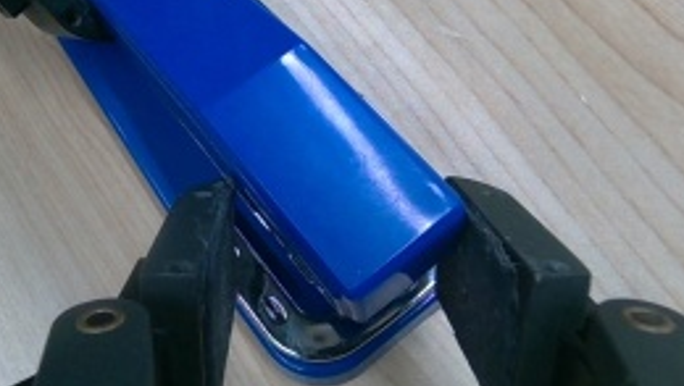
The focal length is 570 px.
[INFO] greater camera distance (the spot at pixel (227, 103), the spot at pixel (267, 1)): spot at pixel (267, 1)
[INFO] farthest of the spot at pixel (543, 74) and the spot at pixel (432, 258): spot at pixel (543, 74)
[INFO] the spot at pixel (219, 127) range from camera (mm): 91
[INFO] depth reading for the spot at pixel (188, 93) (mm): 94
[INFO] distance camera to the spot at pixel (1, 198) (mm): 149
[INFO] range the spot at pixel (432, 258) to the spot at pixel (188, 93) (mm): 48
